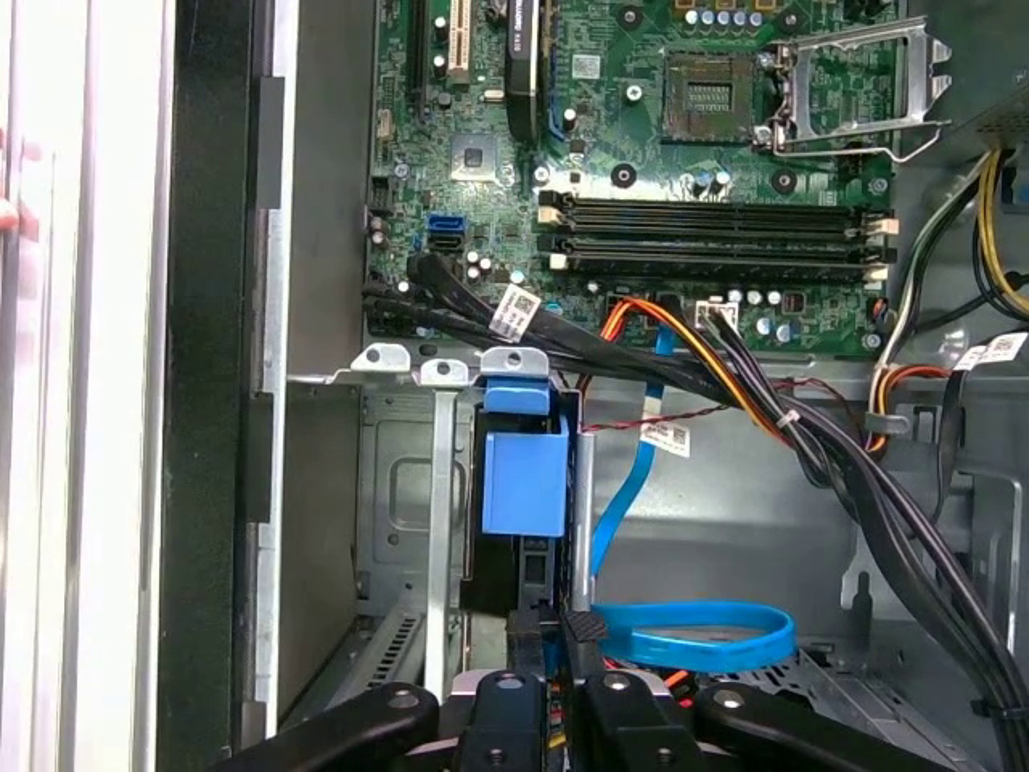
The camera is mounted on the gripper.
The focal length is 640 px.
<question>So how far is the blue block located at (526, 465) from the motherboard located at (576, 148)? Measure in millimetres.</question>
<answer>195 mm</answer>
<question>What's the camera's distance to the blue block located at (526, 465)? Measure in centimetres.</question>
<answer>16.4 cm</answer>
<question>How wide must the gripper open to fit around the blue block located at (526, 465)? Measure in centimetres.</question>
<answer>2.1 cm</answer>
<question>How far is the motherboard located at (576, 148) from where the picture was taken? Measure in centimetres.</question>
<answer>30.2 cm</answer>
